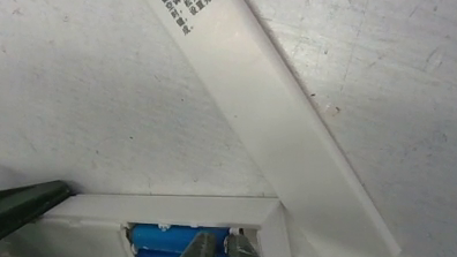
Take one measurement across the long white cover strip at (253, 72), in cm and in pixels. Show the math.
Real size ≈ 2.7 cm
Opposite edges: (215, 99), (280, 55)
Size in the image = √((280 − 215)² + (99 − 55)²) = 78 px
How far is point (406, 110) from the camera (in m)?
0.134
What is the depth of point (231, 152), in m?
0.167
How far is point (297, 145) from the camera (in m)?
0.152
